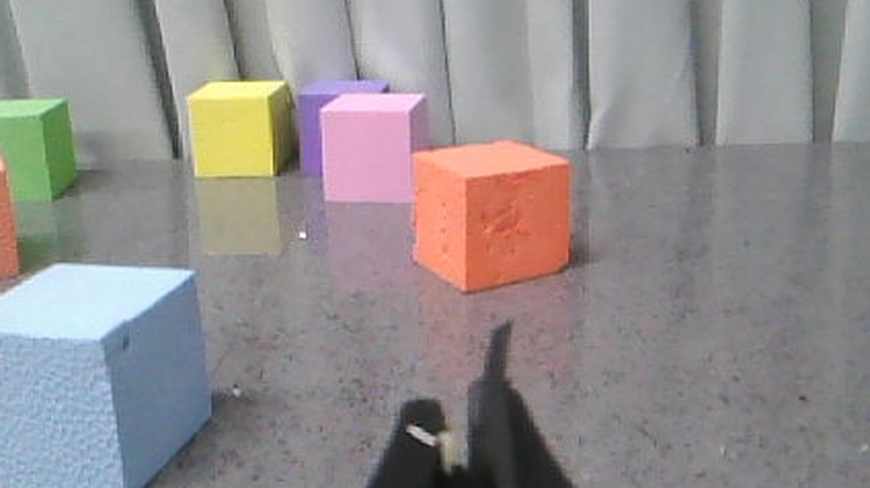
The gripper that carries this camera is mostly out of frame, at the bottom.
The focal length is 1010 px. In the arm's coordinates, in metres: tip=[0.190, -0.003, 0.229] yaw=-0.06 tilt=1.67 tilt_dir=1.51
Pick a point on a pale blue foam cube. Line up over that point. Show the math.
Pale blue foam cube: at (78, 368)
Going straight down, the gripper lands: below the picture
Gap right in the picture ≈ -0.129 m
Gap up in the picture ≈ 0.197 m
Picture right, in the arm's axes = (cos(yaw), sin(yaw)) = (cos(-0.06), sin(-0.06)) = (0.998, -0.060)
Picture up, in the arm's axes = (-sin(yaw), cos(yaw)) = (0.060, 0.998)
Move = gap right * picture right + gap up * picture up = -0.129 * (0.998, -0.060) + 0.197 * (0.060, 0.998) = (-0.117, 0.204) m
Target = tip + move = (0.190, -0.003) + (-0.117, 0.204) = (0.073, 0.201) m
Distance to move = sqrt((-0.117)^2 + 0.204^2) = 0.235 m
Lined up to begin with (within 0.02 m)? 0.235 >= 0.02, so no
